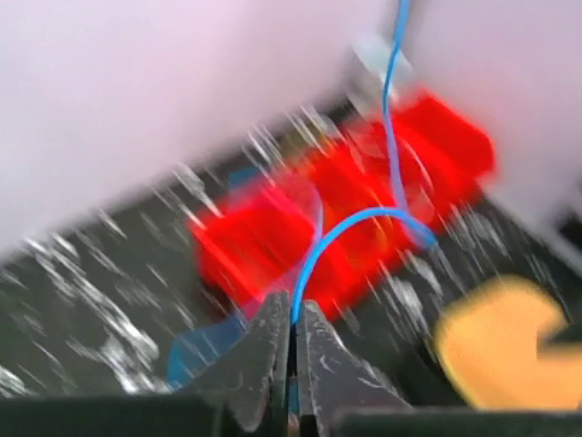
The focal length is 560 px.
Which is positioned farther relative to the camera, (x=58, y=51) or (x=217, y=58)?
(x=217, y=58)

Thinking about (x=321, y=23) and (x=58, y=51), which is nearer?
(x=58, y=51)

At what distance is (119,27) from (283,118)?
380 mm

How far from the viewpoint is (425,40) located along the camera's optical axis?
36.54 inches

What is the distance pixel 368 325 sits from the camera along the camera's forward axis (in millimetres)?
705

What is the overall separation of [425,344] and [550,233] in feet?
1.098

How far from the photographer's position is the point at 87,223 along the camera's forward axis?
0.732m

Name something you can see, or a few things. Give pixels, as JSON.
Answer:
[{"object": "blue cable", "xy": [388, 107]}]

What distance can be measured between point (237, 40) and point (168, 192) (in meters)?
0.229

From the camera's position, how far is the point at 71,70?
1.880ft

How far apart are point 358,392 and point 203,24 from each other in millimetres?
637

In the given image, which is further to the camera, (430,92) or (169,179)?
(430,92)

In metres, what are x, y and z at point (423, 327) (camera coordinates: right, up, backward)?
(0.174, -0.143, -0.718)

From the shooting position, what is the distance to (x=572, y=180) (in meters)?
0.846

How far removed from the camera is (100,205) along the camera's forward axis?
75.1 centimetres

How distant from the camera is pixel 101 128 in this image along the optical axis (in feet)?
2.162

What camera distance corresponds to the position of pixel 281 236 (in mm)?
729

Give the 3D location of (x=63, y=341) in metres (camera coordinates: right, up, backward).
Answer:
(-0.259, -0.140, -0.629)
